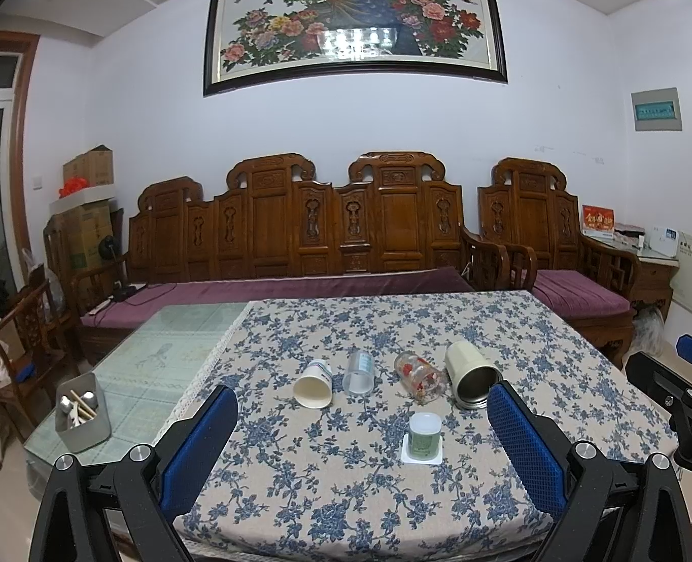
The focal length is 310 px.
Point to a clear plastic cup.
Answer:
(359, 371)

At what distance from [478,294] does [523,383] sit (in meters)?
0.49

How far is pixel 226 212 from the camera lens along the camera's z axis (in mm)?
1706

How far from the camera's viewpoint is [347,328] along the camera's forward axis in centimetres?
82.6

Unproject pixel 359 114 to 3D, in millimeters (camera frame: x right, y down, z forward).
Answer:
(64, -929, 1560)

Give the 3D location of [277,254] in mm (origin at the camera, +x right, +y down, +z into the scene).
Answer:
(-381, -147, 1710)

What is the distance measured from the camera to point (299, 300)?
3.421 ft

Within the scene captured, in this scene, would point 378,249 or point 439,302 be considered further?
point 378,249

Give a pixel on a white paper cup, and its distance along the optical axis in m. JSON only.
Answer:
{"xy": [313, 391], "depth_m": 0.529}

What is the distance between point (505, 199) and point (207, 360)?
1664 mm

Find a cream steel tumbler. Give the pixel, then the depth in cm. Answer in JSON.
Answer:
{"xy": [471, 375], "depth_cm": 50.9}

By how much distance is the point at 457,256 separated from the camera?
161.9 cm

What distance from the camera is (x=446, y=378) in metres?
0.58

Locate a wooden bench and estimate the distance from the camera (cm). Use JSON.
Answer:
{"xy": [313, 238], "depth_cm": 168.7}

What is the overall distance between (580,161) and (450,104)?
0.93 m

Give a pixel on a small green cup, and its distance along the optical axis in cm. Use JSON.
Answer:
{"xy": [425, 433], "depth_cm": 38.3}

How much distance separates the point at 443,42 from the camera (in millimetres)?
1361

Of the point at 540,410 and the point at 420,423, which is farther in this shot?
the point at 540,410

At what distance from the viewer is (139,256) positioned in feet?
5.80

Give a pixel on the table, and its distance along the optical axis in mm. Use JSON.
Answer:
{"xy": [364, 501], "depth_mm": 339}

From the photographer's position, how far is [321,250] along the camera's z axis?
1.68 meters

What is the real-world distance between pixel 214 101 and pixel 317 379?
1816 millimetres

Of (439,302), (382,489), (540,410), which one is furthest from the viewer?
(439,302)
